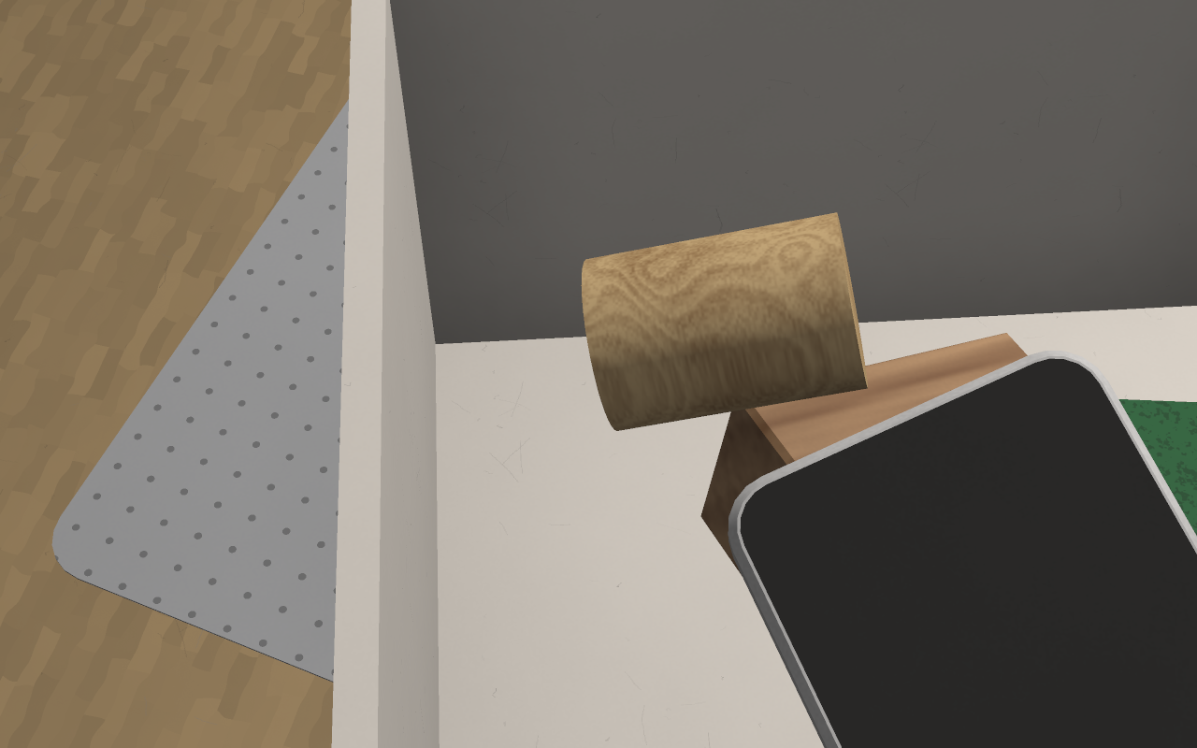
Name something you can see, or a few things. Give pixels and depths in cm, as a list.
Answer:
- cylinder (723, 323): 30.7 cm

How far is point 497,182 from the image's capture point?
389 millimetres

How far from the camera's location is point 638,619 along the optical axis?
39.3 centimetres

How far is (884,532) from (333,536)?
0.15 m

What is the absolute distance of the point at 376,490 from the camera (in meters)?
0.28

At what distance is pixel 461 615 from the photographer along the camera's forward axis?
393mm

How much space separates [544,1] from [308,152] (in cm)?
95.8

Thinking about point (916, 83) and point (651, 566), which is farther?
point (651, 566)

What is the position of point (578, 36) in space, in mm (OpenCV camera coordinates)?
(-4, -66, 355)

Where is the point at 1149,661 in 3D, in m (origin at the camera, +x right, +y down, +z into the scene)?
(0.087, 0.046, 0.289)

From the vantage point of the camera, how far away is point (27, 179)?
4.163 feet

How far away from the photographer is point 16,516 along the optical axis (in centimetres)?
111.3

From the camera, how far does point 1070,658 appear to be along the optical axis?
0.29 metres

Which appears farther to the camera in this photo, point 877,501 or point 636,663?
point 636,663

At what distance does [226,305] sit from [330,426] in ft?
0.15

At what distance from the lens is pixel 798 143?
1.261ft

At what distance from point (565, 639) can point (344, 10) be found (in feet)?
3.42
